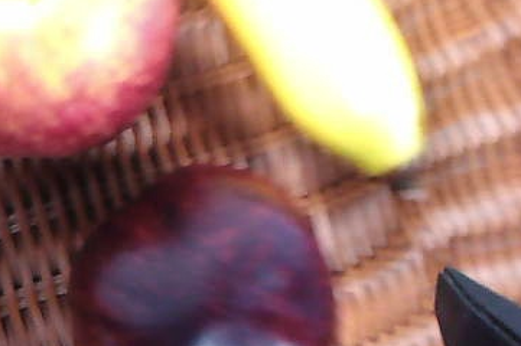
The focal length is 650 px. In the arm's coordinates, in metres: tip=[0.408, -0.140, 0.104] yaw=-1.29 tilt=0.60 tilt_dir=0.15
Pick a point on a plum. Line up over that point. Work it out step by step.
Plum: at (205, 300)
Spot straight below the gripper: (217, 290)
Gap right in the picture ≈ -0.002 m
Gap up in the picture ≈ -0.001 m
Picture right, in the arm's axes = (cos(yaw), sin(yaw)) = (cos(-1.29), sin(-1.29)) = (0.277, -0.961)
Picture up, in the arm's axes = (-sin(yaw), cos(yaw)) = (0.961, 0.277)
Move = gap right · picture right + gap up · picture up = -0.002 · (0.277, -0.961) + (-0.001) · (0.961, 0.277) = (-0.002, 0.002) m
Goal = tip + move = (0.408, -0.140) + (-0.002, 0.002) = (0.406, -0.138) m
Distance to move = √((-0.002)² + 0.002²) = 0.003 m
Lined up before moving (within 0.02 m)? 0.003 < 0.02, so yes
